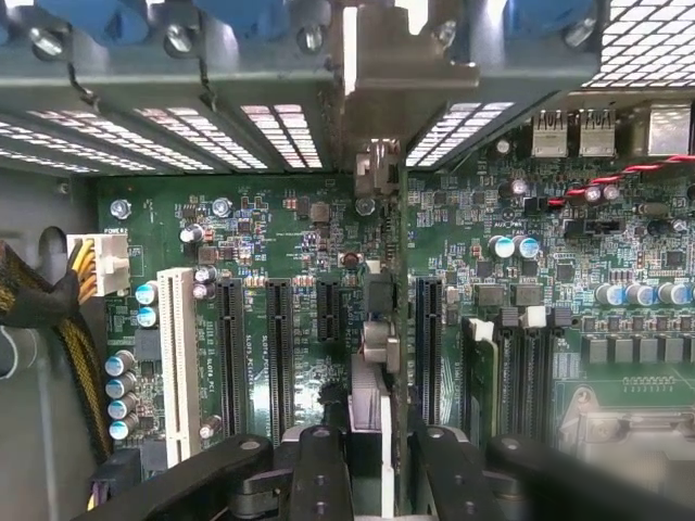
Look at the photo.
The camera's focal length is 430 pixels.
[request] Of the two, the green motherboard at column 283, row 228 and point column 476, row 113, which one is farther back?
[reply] The green motherboard at column 283, row 228.
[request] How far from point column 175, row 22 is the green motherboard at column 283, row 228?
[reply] 11.5 cm.
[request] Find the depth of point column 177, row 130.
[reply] 9.9 cm.
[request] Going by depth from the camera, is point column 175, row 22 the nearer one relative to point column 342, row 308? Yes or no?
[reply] Yes.
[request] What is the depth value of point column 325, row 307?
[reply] 17.0 cm.
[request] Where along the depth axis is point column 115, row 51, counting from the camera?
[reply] 6.5 cm.
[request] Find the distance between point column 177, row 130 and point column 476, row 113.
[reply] 6.7 cm.
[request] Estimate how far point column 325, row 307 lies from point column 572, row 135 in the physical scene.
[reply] 11.5 cm.
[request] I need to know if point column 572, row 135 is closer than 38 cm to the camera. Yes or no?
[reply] Yes.
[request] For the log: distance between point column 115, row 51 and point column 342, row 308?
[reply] 12.9 cm.
